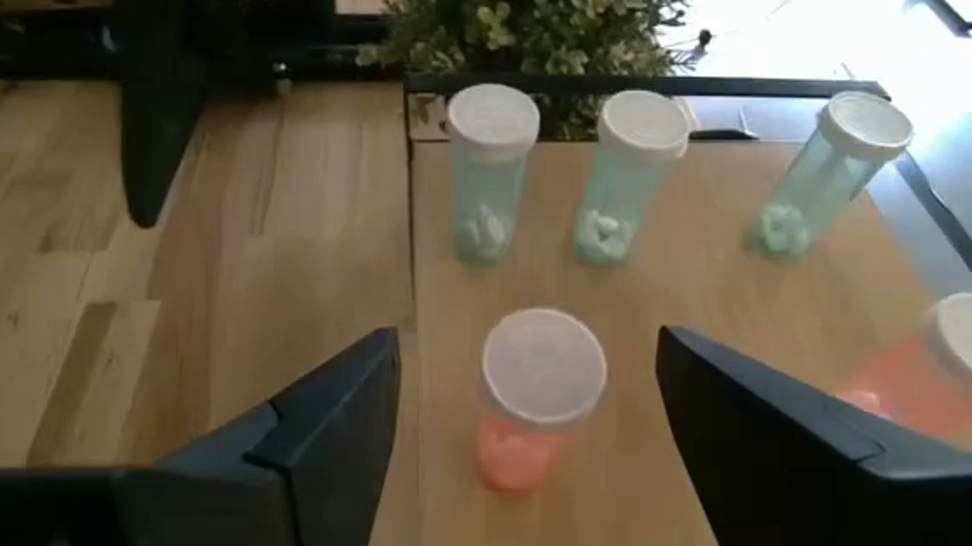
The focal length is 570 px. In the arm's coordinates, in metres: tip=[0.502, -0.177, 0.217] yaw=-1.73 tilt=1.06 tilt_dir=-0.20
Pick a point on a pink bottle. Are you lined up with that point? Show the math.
Pink bottle: at (948, 375)
Where the gripper would land if it went straight down: (503, 460)
Offset right in the picture ≈ 0.098 m
Offset up in the picture ≈ 0.006 m
Picture right, in the arm's axes = (cos(yaw), sin(yaw)) = (cos(-1.73), sin(-1.73)) = (-0.159, -0.987)
Picture up, in the arm's axes = (-sin(yaw), cos(yaw)) = (0.987, -0.159)
Move = offset right × picture right + offset up × picture up = 0.098 × (-0.159, -0.987) + 0.006 × (0.987, -0.159) = (-0.010, -0.098) m
Goal = tip + move = (0.502, -0.177) + (-0.010, -0.098) = (0.492, -0.275) m
Length of the move = √((-0.010)² + (-0.098)²) = 0.099 m
Lined up (within 0.02 m)? 0.099 ≥ 0.02, so no
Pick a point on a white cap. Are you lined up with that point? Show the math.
White cap: at (494, 112)
Where the gripper would land if it went straight down: (503, 460)
Offset right in the picture ≈ -0.007 m
Offset up in the picture ≈ 0.080 m
Picture right, in the arm's axes = (cos(yaw), sin(yaw)) = (cos(-1.73), sin(-1.73)) = (-0.159, -0.987)
Picture up, in the arm's axes = (-sin(yaw), cos(yaw)) = (0.987, -0.159)
Move = offset right × picture right + offset up × picture up = -0.007 × (-0.159, -0.987) + 0.080 × (0.987, -0.159) = (0.080, -0.006) m
Goal = tip + move = (0.502, -0.177) + (0.080, -0.006) = (0.582, -0.183) m
Length of the move = √(0.080² + (-0.006)²) = 0.080 m
Lined up (within 0.02 m)? 0.080 ≥ 0.02, so no
